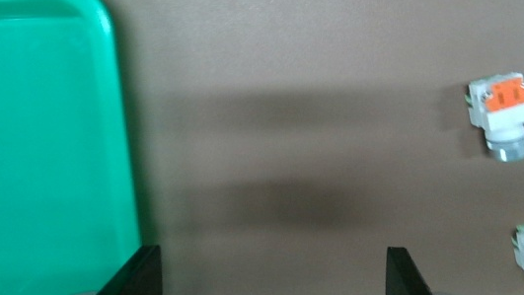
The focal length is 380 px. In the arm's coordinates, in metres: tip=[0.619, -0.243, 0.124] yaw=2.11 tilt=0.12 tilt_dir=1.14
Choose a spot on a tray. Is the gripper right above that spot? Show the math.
Tray: pixel (50, 147)
Going straight down, the gripper lands at: (273, 159)
Gap right in the image ≈ -0.162 m
Gap up in the image ≈ 0.017 m
Image right, in the arm's axes = (cos(yaw), sin(yaw)) = (cos(2.11), sin(2.11)) = (-0.513, 0.858)
Image up, in the arm's axes = (-sin(yaw), cos(yaw)) = (-0.858, -0.513)
Move = gap right · image right + gap up · image up = -0.162 · (-0.513, 0.858) + 0.017 · (-0.858, -0.513) = (0.069, -0.148) m
New position = tip + move = (0.619, -0.243) + (0.069, -0.148) = (0.688, -0.391) m
Distance to move = √(0.069² + (-0.148)²) = 0.163 m
Lined up (within 0.02 m)? 0.163 ≥ 0.02, so no
